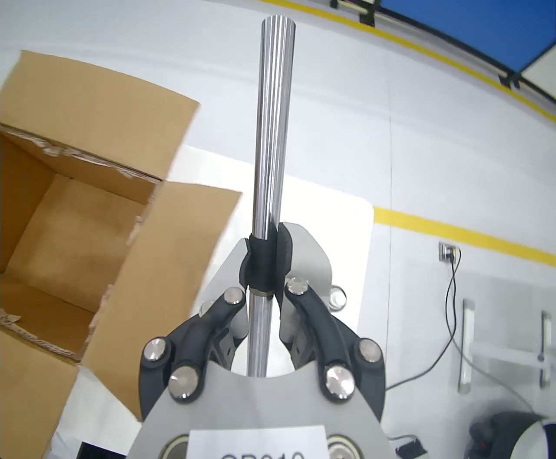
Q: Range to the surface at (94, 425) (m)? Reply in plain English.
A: Measured from the camera, the surface at (94, 425) is 0.33 metres away.
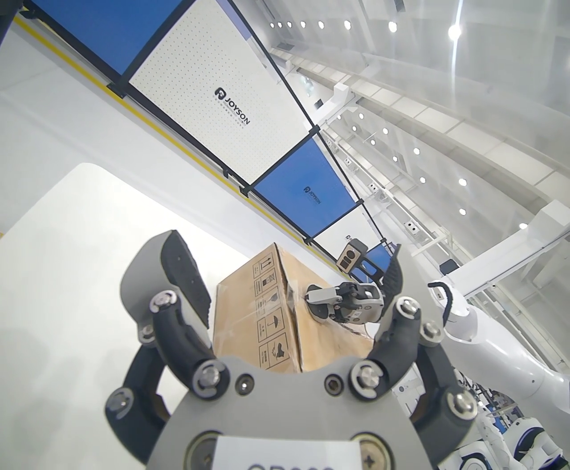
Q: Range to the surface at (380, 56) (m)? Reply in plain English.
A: Measured from the camera, the surface at (380, 56) is 7.04 metres away.
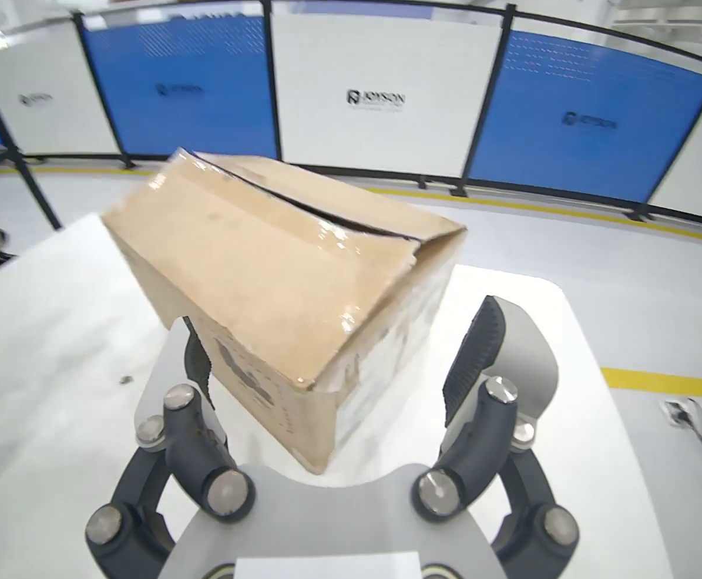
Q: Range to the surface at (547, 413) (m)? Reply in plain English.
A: Measured from the camera, the surface at (547, 413) is 0.32 metres away.
